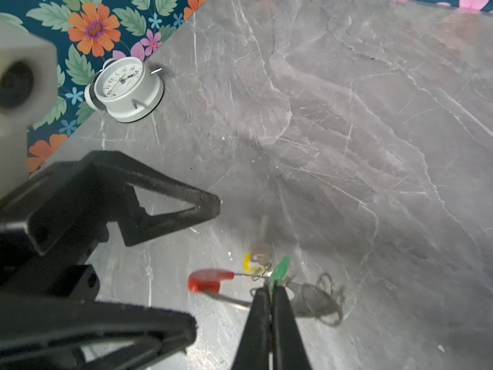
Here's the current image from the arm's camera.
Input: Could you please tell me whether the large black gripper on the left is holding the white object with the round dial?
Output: No, it isn't holding it.
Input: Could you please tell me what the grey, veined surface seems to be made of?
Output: Marble or a marble-look material
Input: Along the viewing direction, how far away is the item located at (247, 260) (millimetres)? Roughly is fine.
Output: 298 millimetres
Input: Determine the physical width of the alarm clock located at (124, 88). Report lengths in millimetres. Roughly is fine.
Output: 123 millimetres
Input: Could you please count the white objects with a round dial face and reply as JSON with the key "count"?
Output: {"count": 1}
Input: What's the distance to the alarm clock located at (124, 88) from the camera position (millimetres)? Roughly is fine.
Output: 447 millimetres
